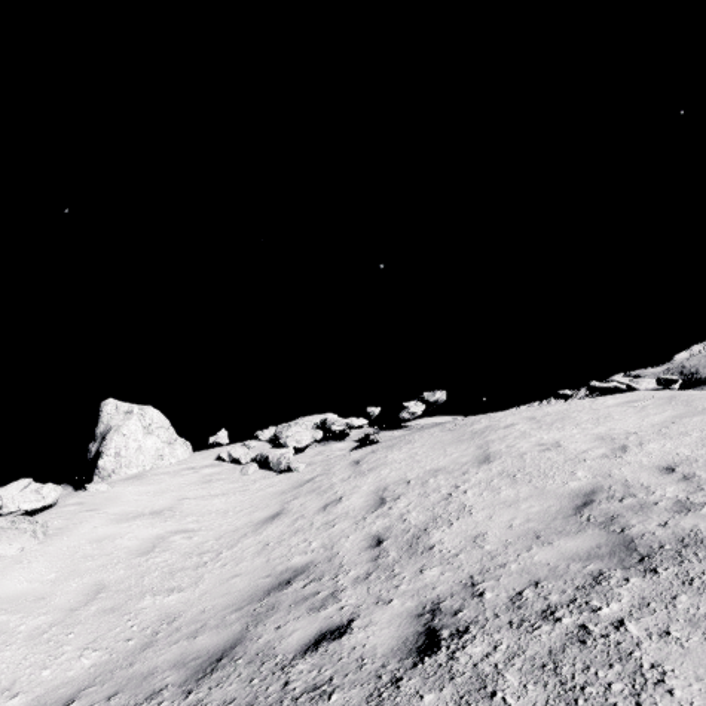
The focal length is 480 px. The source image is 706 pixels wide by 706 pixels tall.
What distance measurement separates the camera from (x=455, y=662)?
354cm

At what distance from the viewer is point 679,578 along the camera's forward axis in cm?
396

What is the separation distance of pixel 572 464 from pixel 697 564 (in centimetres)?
369

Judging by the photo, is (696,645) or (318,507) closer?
(696,645)

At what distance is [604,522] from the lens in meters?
5.65

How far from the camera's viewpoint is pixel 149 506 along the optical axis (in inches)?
408

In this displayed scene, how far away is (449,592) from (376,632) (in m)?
0.90

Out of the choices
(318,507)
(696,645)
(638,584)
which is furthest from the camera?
(318,507)

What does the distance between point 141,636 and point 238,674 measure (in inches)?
88.8

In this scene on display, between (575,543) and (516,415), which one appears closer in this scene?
(575,543)

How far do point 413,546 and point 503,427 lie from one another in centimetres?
510

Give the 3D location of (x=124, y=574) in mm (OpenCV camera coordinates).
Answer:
(-3619, 3518, 7161)

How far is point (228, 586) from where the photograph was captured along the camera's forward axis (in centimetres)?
651

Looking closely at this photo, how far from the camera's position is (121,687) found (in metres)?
4.45

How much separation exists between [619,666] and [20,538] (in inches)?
371

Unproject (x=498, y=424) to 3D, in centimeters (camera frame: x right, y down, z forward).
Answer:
(325, 168, 1105)

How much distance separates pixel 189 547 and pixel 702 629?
7308mm

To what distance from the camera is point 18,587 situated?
6.73 m

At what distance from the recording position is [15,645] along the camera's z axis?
545 cm

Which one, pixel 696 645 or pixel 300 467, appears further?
pixel 300 467

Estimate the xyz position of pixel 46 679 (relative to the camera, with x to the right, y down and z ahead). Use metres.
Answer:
(-3.40, 3.65, 4.96)

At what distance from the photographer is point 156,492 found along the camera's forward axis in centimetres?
1139

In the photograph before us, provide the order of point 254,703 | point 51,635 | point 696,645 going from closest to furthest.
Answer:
point 696,645 → point 254,703 → point 51,635
